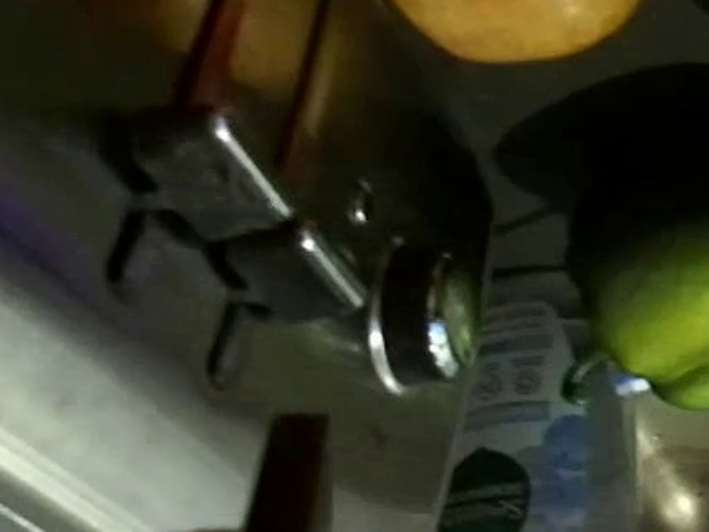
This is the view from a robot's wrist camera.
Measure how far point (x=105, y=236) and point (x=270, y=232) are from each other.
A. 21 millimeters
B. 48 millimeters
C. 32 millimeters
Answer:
C. 32 millimeters
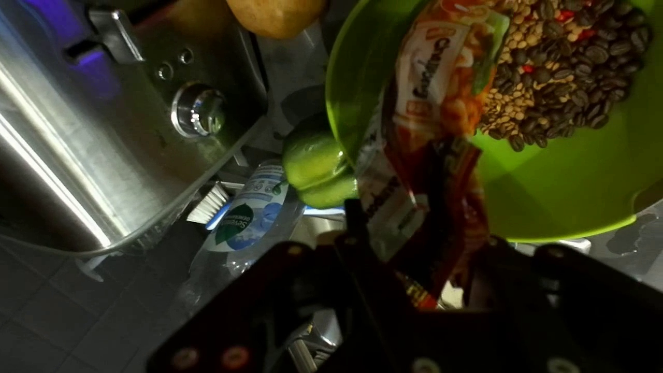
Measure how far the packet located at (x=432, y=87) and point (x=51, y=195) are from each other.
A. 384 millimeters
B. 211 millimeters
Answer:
B. 211 millimeters
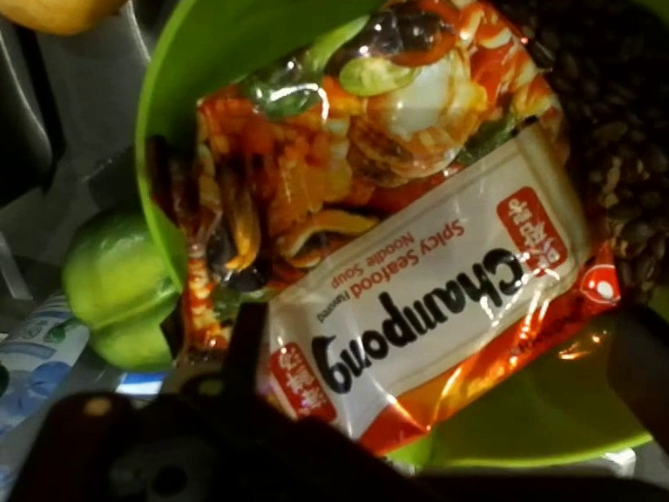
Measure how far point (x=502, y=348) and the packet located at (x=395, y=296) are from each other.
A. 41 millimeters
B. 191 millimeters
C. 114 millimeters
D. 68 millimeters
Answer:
A. 41 millimeters
